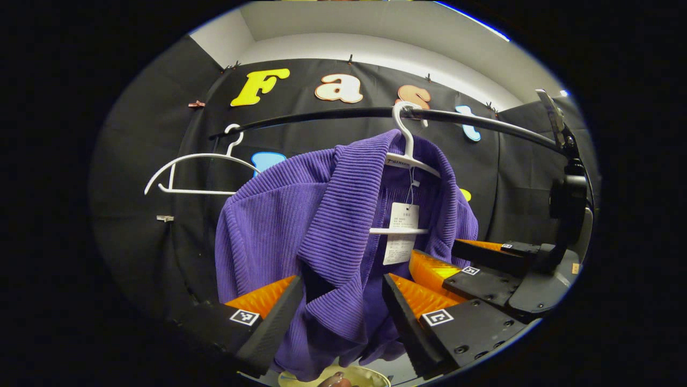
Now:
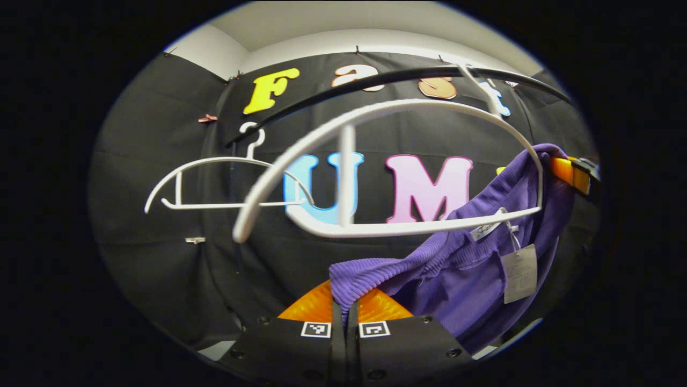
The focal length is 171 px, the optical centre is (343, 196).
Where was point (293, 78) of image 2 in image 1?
[282, 79]
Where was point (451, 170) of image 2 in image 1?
hidden
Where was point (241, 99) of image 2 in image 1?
[231, 91]
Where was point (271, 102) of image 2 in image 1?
[257, 99]
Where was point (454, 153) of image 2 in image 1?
hidden
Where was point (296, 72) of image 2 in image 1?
[287, 73]
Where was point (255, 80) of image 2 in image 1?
[249, 74]
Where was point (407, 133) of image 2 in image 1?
hidden
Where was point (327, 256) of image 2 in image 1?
hidden
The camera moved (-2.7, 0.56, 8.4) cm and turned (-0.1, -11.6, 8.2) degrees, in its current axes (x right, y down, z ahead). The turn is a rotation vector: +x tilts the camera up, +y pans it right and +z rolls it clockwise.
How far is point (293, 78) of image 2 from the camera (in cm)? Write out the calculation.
Match in image 1: (282, 79)
Lens distortion: too large to triangulate
Depth ≈ 66.2 cm
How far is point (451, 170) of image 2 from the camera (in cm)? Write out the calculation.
Match in image 1: hidden, so can't triangulate
Depth ≈ 56.8 cm
